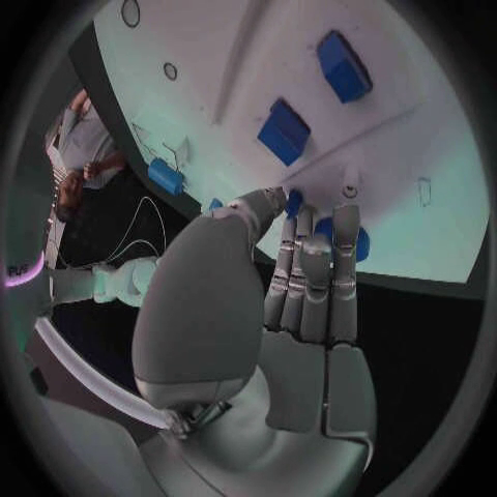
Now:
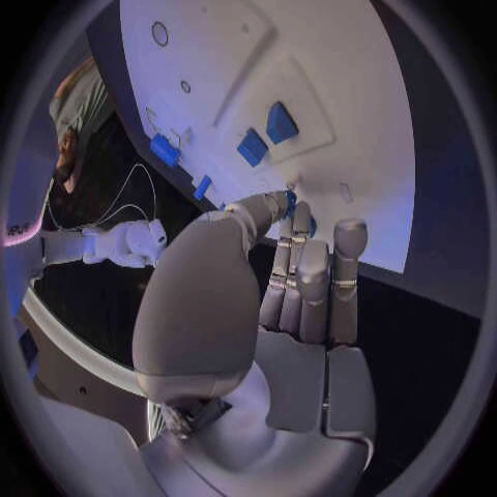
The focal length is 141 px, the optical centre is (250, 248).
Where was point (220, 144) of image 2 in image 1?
[228, 149]
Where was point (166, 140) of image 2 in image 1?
[163, 162]
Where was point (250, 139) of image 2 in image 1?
[279, 117]
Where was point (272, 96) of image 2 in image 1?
[319, 26]
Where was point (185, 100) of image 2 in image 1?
[174, 94]
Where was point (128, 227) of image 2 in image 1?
[137, 264]
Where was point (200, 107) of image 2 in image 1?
[194, 95]
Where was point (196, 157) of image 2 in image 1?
[201, 178]
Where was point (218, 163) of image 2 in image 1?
[229, 178]
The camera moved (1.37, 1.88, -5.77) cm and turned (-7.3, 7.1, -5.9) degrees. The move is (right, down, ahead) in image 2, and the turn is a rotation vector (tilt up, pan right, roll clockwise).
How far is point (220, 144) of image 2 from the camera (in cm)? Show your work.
Match in image 1: (228, 149)
Lens distortion: too large to triangulate
Depth by eye: about 15.8 cm
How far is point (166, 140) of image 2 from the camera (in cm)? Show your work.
Match in image 1: (163, 162)
Lens distortion: too large to triangulate
Depth by eye: about 21.4 cm
